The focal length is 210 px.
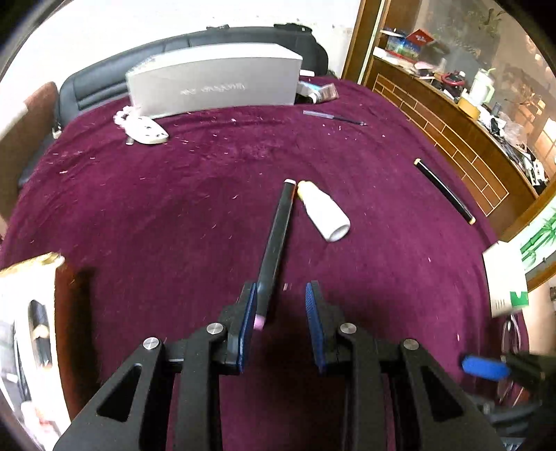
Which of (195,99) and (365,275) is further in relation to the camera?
(195,99)

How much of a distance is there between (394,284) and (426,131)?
960mm

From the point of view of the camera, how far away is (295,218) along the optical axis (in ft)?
0.69

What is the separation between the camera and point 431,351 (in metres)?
0.14

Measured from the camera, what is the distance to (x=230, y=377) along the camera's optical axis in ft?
0.42

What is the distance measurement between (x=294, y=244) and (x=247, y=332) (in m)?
0.12

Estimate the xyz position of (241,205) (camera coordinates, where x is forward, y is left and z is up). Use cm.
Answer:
(20.9, 3.7, 2.9)

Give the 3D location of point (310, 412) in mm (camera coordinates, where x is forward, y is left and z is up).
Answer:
(117, -24, -133)

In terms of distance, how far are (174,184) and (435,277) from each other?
12.33 inches

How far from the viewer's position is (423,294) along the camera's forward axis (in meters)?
0.18

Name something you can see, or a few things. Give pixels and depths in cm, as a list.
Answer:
- purple cloth (174,208): 19.8 cm
- white bottle (325,213): 18.5 cm
- black stick (278,239): 18.0 cm
- grey box (215,83): 26.7 cm
- white plug (148,130): 24.1 cm

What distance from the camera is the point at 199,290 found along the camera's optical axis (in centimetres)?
16.0

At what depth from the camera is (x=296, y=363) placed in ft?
0.45

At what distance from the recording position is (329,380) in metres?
0.13

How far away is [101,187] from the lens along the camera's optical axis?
0.663 ft

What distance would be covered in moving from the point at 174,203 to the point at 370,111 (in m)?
0.43

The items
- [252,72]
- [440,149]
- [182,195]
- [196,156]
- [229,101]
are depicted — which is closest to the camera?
[182,195]

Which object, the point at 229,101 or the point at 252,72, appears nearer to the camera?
the point at 252,72
